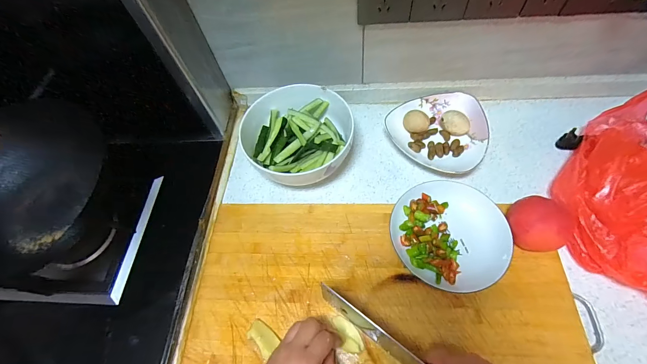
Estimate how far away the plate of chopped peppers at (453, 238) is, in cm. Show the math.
Edges: (390, 236), (512, 236)
Real span ≈ 19.1 cm
Span in pixels = 512 − 390 = 122 px
Focal length ≈ 300 px
Distance = focal length × real span ÷ span in pixels = 300 × 19.1 ÷ 122 = 47.0 cm
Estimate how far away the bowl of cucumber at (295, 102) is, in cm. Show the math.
Edges: (238, 134), (354, 134)
Real span ≈ 22.1 cm
Span in pixels = 354 − 238 = 116 px
Distance = focal length × real span ÷ span in pixels = 300 × 22.1 ÷ 116 = 57.2 cm
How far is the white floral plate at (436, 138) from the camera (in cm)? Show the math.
Edges: (386, 131), (489, 131)
Real span ≈ 20.0 cm
Span in pixels = 489 − 386 = 103 px
Distance = focal length × real span ÷ span in pixels = 300 × 20.0 ÷ 103 = 58.3 cm
